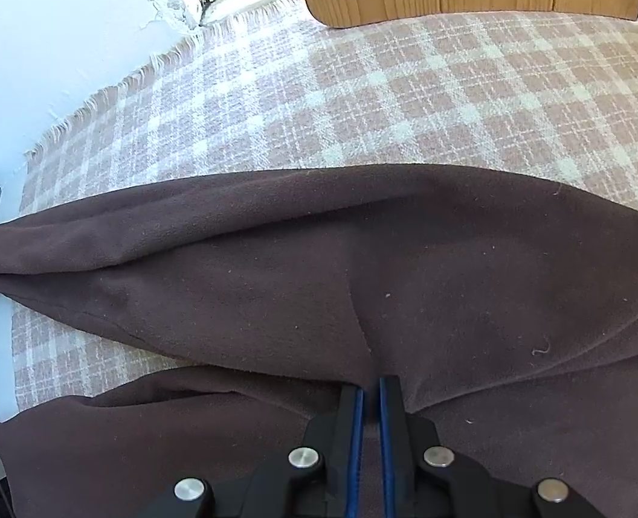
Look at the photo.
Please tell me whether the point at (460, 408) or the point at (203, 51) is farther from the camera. the point at (203, 51)
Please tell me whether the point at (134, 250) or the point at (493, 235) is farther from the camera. the point at (134, 250)
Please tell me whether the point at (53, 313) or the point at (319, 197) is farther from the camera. the point at (53, 313)
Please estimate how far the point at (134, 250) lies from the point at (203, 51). 6.5 inches
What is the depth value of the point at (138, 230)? 7.0 inches
